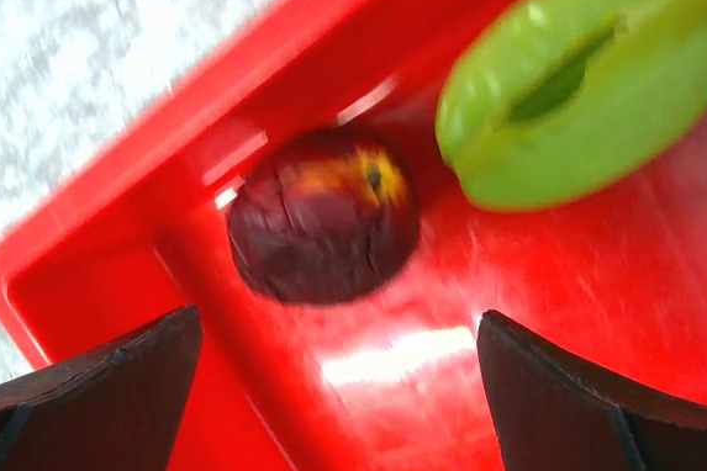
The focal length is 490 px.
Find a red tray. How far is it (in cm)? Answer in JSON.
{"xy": [336, 439], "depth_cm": 24.9}
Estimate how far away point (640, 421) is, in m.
0.066
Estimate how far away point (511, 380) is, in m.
0.114
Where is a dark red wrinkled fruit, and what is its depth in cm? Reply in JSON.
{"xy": [325, 215], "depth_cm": 14.6}
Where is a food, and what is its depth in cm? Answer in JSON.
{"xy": [605, 65], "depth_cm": 12.3}
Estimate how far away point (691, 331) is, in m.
0.181
